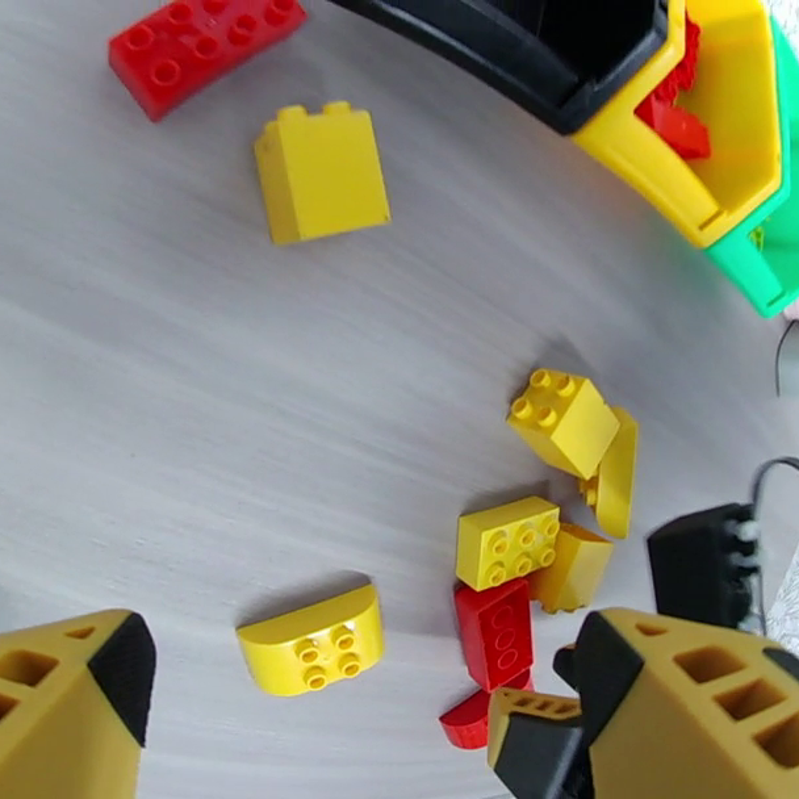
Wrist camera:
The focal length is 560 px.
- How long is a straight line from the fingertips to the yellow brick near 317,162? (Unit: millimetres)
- 140 millimetres
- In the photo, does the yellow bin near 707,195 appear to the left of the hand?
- no
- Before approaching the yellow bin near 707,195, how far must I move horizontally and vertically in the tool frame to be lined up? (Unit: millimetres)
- right by 185 millimetres, then up by 71 millimetres
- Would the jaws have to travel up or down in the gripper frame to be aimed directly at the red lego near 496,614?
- down
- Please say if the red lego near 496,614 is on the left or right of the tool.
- right
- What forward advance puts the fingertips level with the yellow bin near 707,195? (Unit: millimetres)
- 186 millimetres
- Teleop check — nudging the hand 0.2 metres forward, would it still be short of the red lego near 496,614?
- no
